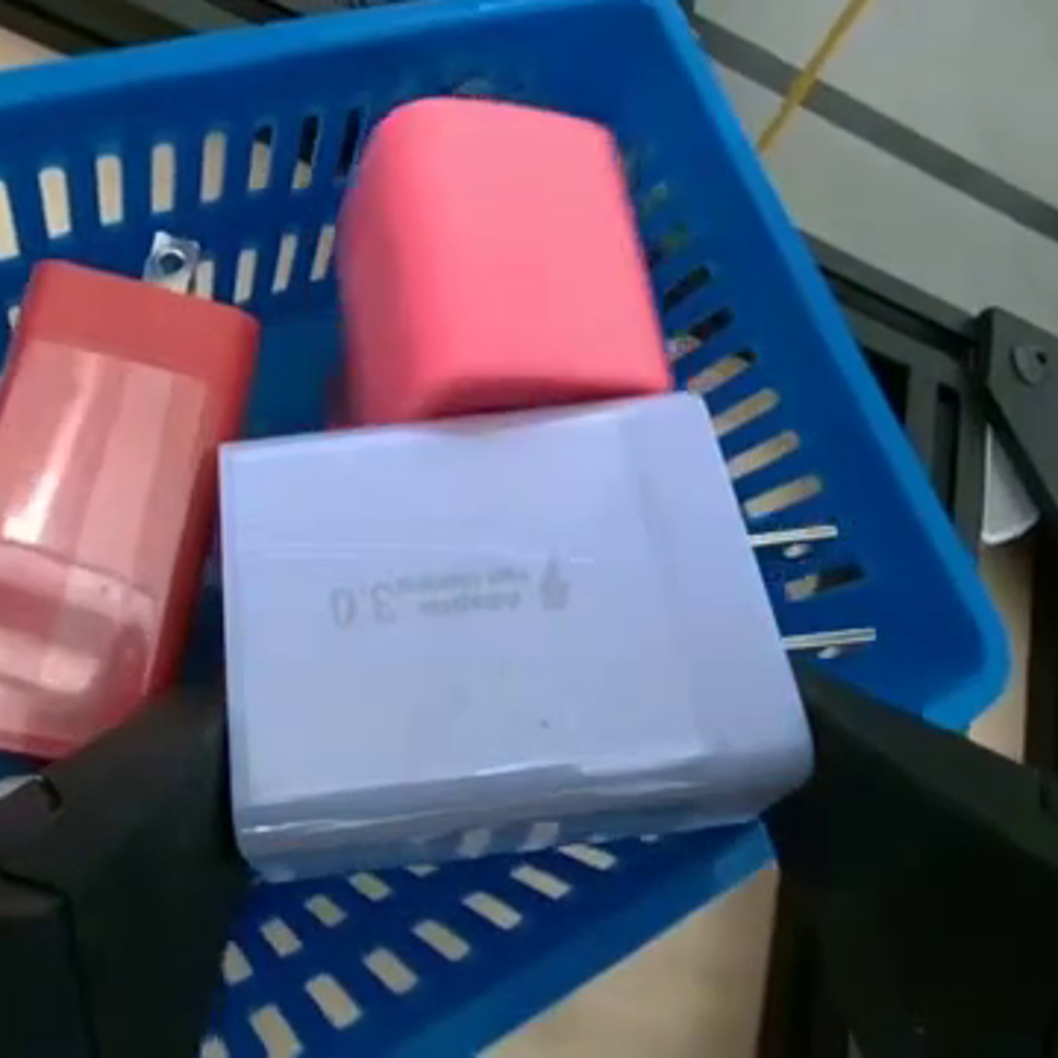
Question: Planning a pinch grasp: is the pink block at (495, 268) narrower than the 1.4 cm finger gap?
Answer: no

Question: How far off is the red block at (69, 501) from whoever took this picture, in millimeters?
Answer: The z-distance from the camera to the red block at (69, 501) is 98 mm.

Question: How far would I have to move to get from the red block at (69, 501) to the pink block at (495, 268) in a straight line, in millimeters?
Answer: Straight-line distance, the red block at (69, 501) to the pink block at (495, 268): 51 mm.

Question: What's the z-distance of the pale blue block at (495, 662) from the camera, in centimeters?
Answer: The pale blue block at (495, 662) is at a depth of 8.6 cm.

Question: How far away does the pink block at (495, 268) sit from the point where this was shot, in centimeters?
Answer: From the lens, the pink block at (495, 268) is about 10.1 cm away.

